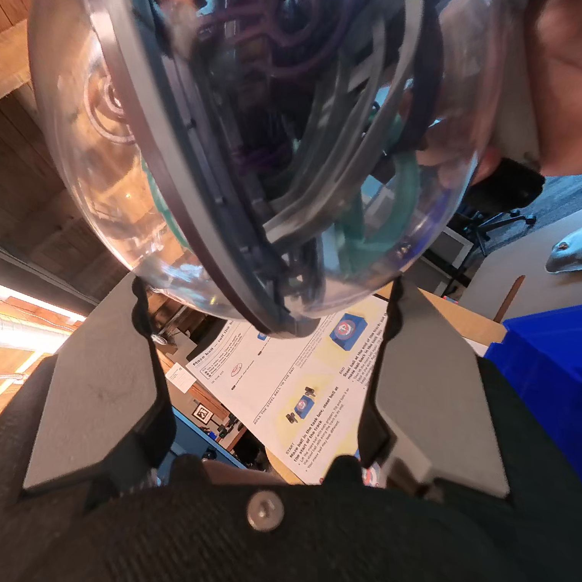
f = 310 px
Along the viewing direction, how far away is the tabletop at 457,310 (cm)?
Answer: 46.5
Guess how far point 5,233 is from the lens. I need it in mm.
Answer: 2592
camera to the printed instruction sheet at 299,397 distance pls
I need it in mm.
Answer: 452
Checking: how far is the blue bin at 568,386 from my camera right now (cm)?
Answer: 38.3
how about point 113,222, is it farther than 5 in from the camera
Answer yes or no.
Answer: no
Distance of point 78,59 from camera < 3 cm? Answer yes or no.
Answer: no
